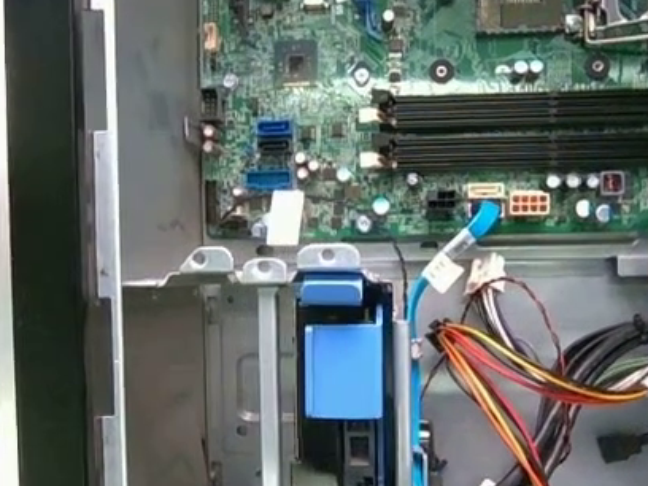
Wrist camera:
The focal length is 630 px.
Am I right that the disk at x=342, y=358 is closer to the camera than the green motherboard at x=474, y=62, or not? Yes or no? Yes.
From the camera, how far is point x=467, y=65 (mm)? Looks like 315 mm.
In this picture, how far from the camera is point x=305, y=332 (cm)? Point x=305, y=332 sits about 17.4 cm away.
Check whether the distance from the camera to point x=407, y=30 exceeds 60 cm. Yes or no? No.
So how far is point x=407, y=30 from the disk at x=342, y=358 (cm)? About 20.3 cm, straight-line.
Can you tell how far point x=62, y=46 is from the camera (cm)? I'd estimate 16.9 cm.
